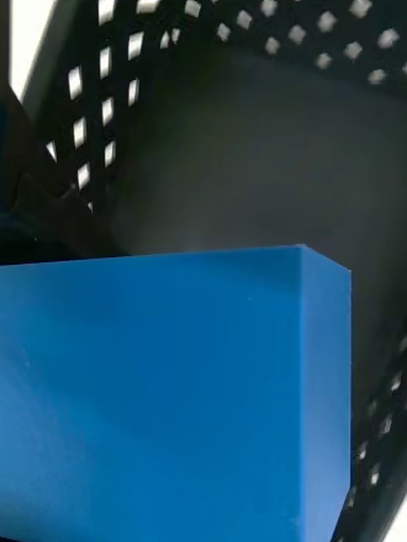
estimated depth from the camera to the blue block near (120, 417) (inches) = 2.4
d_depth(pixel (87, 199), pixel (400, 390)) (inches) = 2.0
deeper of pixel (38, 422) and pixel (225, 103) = pixel (225, 103)
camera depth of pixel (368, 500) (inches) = 5.5
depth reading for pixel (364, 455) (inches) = 6.5
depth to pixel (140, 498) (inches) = 2.3
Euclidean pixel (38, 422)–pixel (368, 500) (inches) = 4.5
